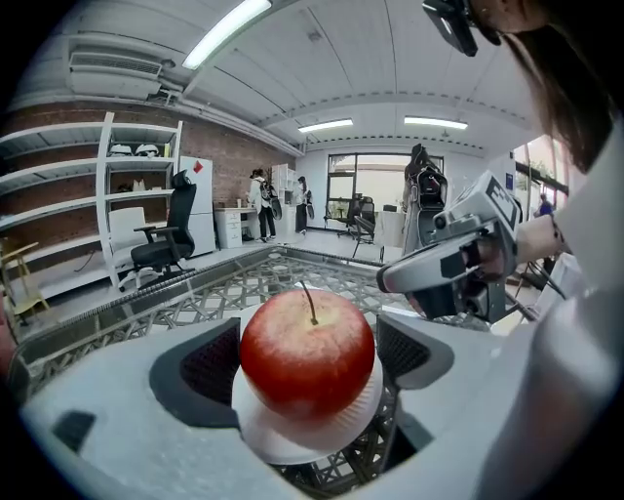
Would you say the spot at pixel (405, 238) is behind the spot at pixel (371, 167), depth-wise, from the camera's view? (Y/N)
N

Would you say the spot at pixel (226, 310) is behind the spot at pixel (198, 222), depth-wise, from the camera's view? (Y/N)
N

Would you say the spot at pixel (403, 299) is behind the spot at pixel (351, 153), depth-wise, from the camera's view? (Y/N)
N

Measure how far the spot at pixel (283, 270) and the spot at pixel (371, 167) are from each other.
5.01 metres

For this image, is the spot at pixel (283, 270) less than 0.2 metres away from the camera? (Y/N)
N

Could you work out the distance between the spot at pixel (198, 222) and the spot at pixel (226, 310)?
2.42 metres

